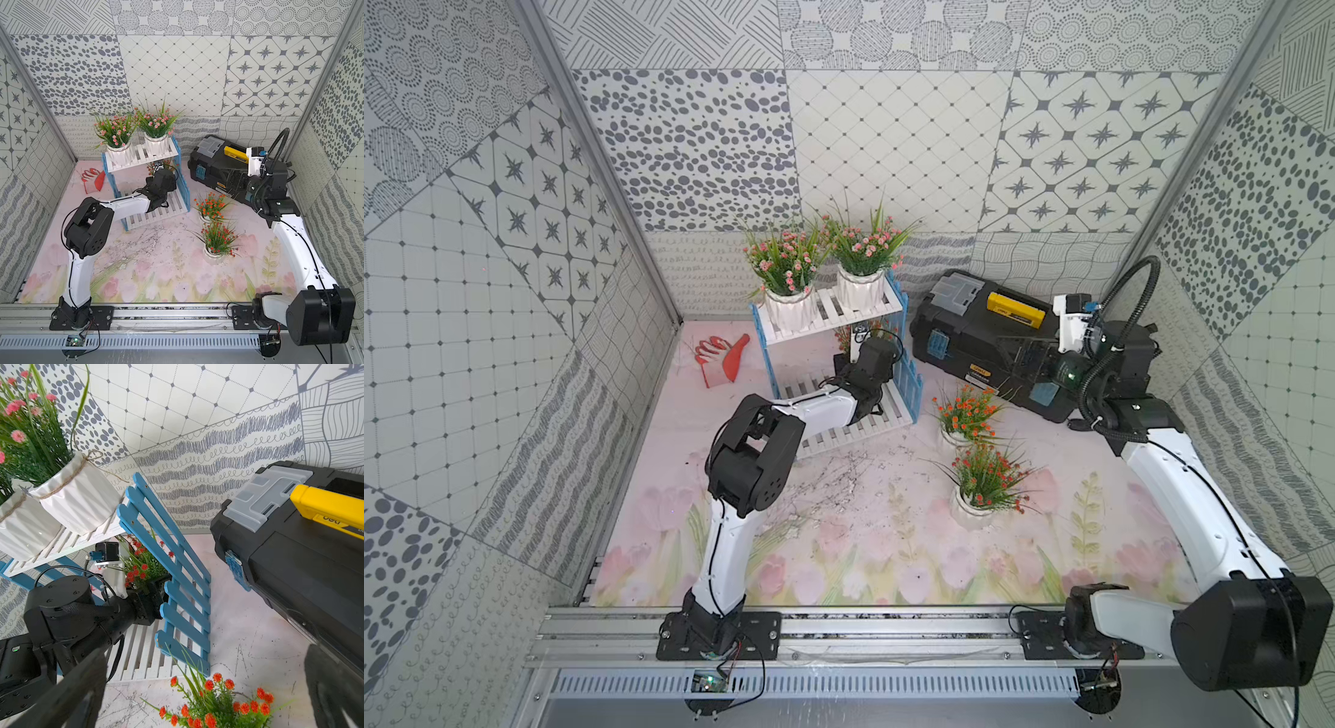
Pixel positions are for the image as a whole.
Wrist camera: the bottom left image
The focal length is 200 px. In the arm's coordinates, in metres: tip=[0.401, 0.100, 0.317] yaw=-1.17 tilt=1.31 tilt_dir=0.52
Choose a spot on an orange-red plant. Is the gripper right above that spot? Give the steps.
Orange-red plant: at (141, 566)
Going straight down, the gripper lands at: (269, 718)
Offset right in the picture: about -0.177 m
Offset up in the picture: about 0.207 m
Picture right, in the arm's axes = (cos(yaw), sin(yaw)) = (cos(-1.17), sin(-1.17)) = (0.390, -0.921)
Picture up, in the arm's axes = (-sin(yaw), cos(yaw)) = (0.921, 0.390)
Move = offset right * picture right + offset up * picture up = -0.177 * (0.390, -0.921) + 0.207 * (0.921, 0.390) = (0.122, 0.244) m
Target = tip + move = (0.401, 0.100) + (0.122, 0.244) = (0.523, 0.344) m
Length of the move = sqrt(0.122^2 + 0.244^2) = 0.273 m
Lined up (within 0.02 m)? 0.273 >= 0.02, so no
